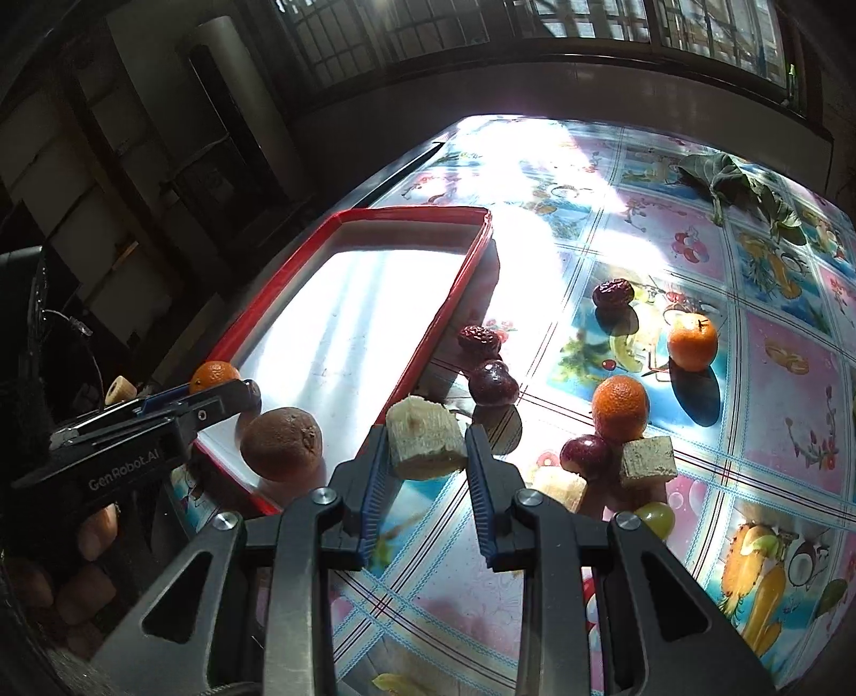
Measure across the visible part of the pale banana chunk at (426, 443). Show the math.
True size ≈ 3.1 cm
Edge pixels: (415, 396), (434, 477)
Size in pixels = √((434 − 415)² + (477 − 396)²) = 83 px
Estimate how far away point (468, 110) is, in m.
1.094
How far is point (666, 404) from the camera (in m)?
0.157
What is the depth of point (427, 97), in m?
1.124
